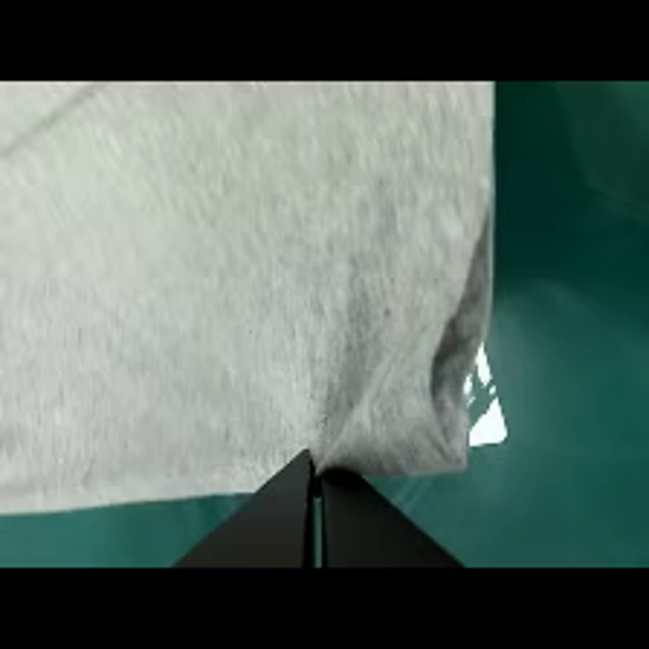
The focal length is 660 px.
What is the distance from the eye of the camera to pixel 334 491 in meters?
0.16

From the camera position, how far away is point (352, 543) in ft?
0.45

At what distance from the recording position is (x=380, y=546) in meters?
0.13

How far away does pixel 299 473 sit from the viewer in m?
0.17
